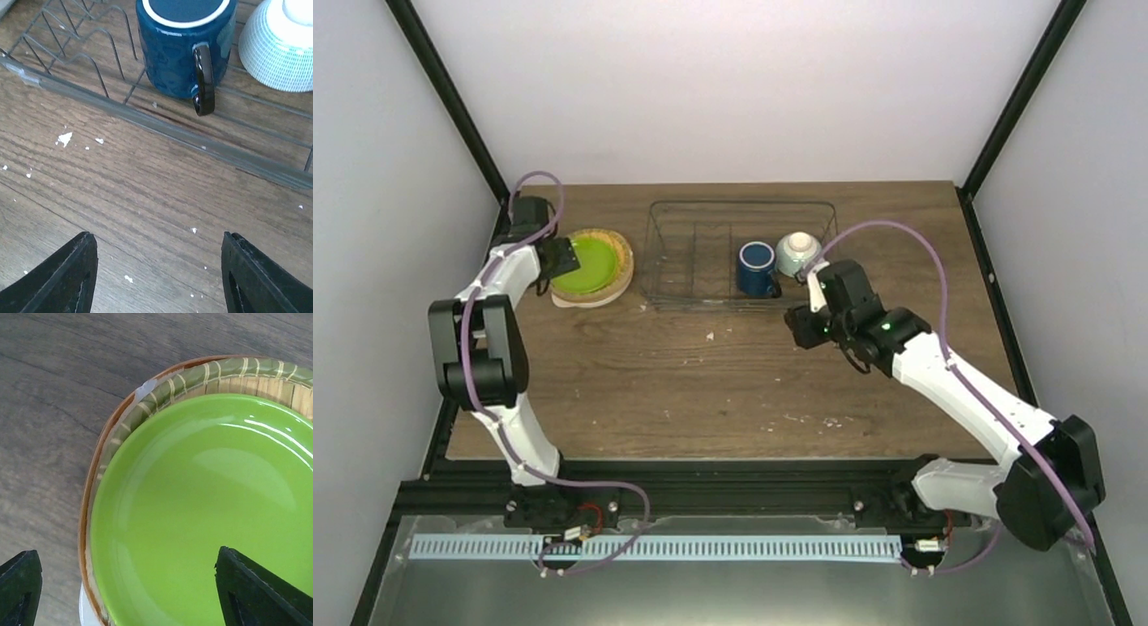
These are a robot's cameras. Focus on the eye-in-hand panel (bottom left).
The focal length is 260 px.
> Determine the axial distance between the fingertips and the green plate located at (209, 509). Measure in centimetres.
approx. 5.2 cm
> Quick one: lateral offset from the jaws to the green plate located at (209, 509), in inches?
right by 1.8 in
